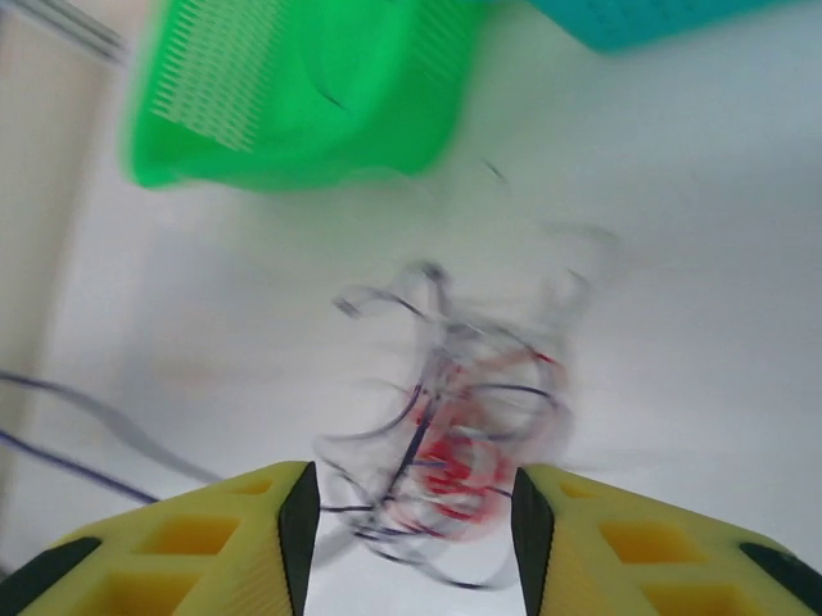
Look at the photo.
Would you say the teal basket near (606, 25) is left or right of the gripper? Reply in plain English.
Right, judging by the image.
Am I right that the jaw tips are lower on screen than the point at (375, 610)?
No.
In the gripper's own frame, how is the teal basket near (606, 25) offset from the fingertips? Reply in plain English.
The gripper should go 0.085 m right, 0.085 m up and 0.188 m forward.
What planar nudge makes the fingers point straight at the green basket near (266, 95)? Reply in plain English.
I'd say 0.125 m left and 0.042 m up.
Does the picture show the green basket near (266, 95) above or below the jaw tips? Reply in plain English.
The green basket near (266, 95) appears above the jaw tips in the picture.
